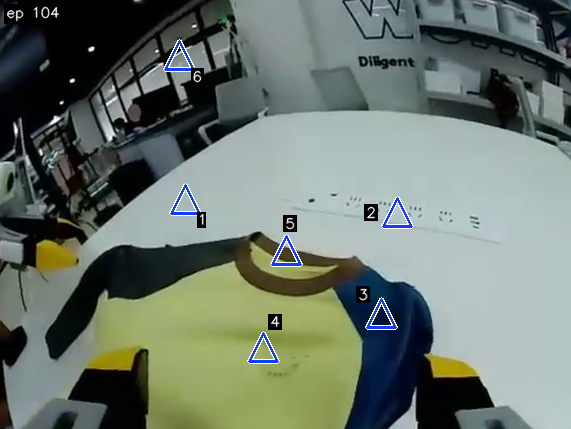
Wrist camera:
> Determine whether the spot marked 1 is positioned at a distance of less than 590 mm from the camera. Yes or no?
yes
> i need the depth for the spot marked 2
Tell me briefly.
Looks like 294 mm.
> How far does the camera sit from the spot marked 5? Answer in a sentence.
That's 271 mm.
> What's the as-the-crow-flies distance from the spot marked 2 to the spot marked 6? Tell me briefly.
Straight line: 4166 mm.
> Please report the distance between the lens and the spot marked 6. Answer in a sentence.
I'd estimate 3048 mm.
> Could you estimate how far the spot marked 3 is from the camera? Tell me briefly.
Estimated at 171 mm.
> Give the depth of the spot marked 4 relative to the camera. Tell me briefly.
Depth: 178 mm.
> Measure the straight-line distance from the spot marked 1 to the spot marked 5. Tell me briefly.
approx 289 mm
